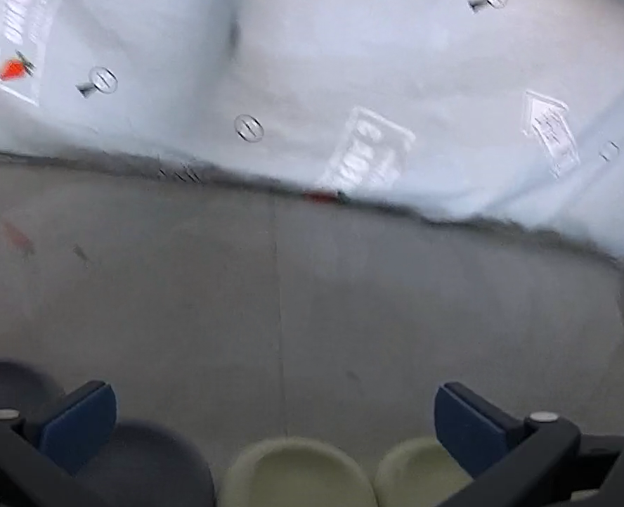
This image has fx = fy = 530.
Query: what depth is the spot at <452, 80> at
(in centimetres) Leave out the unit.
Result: 63.3
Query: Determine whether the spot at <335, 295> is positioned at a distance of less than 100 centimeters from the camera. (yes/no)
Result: Yes.
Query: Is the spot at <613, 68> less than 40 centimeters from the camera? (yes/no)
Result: No.
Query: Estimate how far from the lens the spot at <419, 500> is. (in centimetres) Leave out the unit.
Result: 30.4
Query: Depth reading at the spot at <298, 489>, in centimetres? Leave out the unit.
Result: 29.5
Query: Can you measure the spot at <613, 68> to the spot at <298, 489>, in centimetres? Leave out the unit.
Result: 67.4
